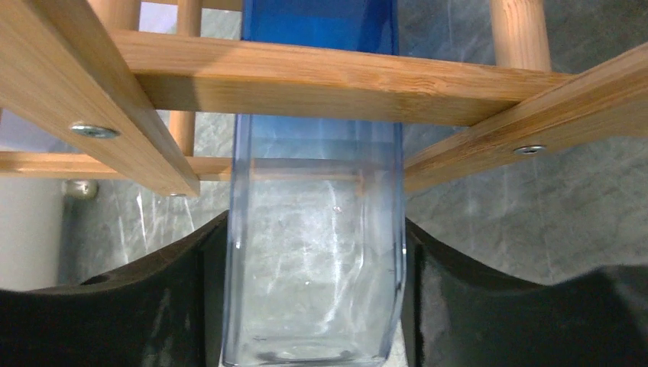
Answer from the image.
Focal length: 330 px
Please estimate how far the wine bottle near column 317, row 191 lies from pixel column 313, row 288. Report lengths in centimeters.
3
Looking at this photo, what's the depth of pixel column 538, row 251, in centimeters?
15
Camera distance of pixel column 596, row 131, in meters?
0.07
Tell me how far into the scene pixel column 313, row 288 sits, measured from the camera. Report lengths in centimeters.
10
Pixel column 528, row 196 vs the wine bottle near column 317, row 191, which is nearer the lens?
wine bottle near column 317, row 191
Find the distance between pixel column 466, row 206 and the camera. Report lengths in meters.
0.17
